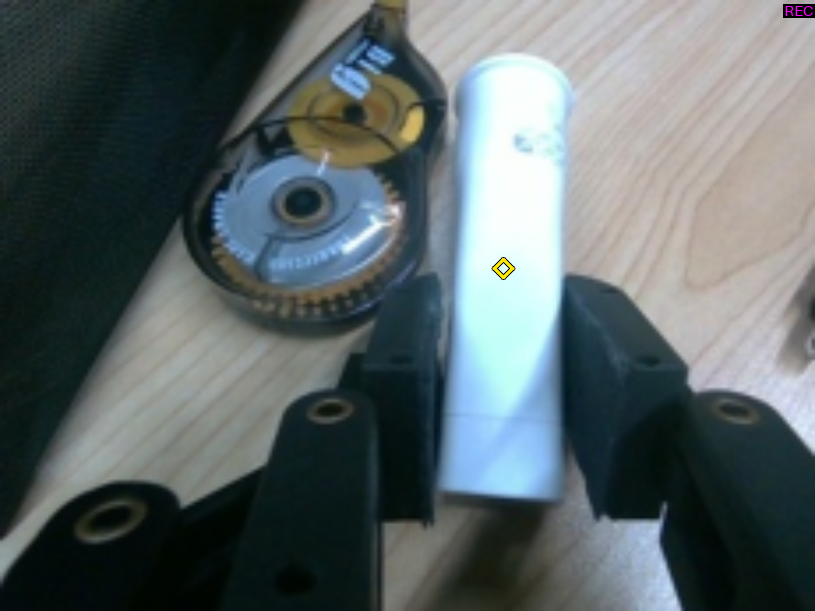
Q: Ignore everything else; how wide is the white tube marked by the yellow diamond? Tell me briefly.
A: Measured across, the white tube marked by the yellow diamond comes to 0.018 m.
